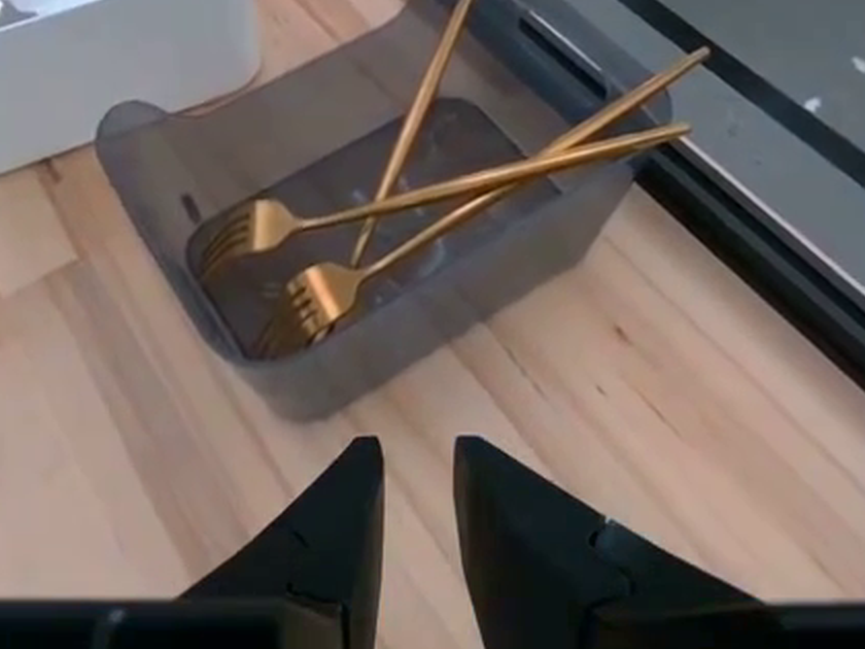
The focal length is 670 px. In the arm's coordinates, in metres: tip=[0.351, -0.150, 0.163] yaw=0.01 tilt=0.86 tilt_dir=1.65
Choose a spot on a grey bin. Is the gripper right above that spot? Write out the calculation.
Grey bin: at (555, 219)
Spot straight below the gripper: (425, 602)
Gap right in the image ~ 0.053 m
Gap up in the image ~ 0.126 m
Image right, in the arm's axes = (cos(yaw), sin(yaw)) = (cos(0.01), sin(0.01)) = (1.000, 0.010)
Image up, in the arm's axes = (-sin(yaw), cos(yaw)) = (-0.010, 1.000)
Move = gap right * image right + gap up * image up = 0.053 * (1.000, 0.010) + 0.126 * (-0.010, 1.000) = (0.052, 0.127) m
Target = tip + move = (0.351, -0.150) + (0.052, 0.127) = (0.403, -0.023) m
Distance to move = sqrt(0.052**2 + 0.127**2) = 0.137 m
Lined up (within 0.02 m)? 0.137 >= 0.02, so no
